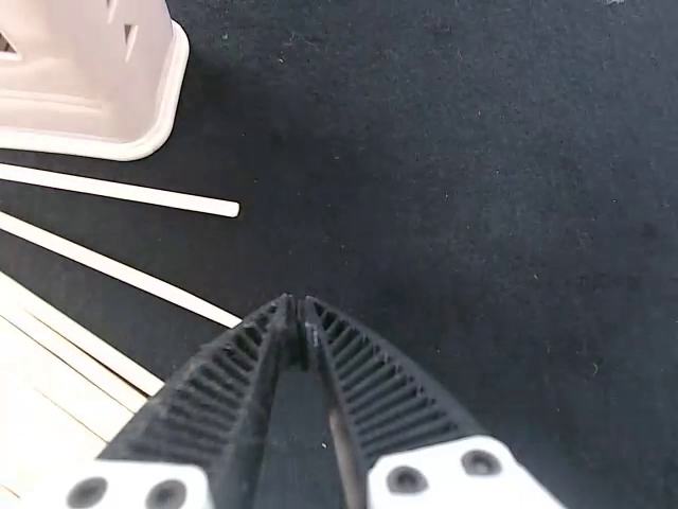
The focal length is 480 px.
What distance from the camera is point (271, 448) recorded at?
0.547ft

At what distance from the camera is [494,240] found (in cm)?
19.4

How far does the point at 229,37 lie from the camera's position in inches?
8.78

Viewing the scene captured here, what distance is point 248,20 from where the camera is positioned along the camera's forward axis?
0.744 ft

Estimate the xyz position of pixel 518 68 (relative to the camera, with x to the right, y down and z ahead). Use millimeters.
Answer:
(85, -83, 223)

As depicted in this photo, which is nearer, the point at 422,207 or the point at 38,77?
the point at 38,77

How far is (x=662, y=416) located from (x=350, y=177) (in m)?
0.146

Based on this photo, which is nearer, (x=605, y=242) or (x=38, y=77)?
(x=38, y=77)

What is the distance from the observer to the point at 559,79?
0.726ft

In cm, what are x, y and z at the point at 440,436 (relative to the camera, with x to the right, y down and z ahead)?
(2.0, 3.4, 8.8)

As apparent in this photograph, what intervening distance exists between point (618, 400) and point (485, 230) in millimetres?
77

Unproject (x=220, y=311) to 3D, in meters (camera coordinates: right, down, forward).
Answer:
(-0.042, 0.024, 0.181)

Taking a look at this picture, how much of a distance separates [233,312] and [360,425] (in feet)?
0.328

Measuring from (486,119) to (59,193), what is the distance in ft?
0.596

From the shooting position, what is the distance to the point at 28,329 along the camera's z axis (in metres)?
0.176

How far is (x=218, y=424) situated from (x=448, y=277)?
120 millimetres

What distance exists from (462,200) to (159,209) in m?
0.124

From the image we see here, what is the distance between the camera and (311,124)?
209 mm

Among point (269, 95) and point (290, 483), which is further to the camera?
point (269, 95)

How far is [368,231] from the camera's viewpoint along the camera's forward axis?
194 millimetres

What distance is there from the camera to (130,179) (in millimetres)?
197
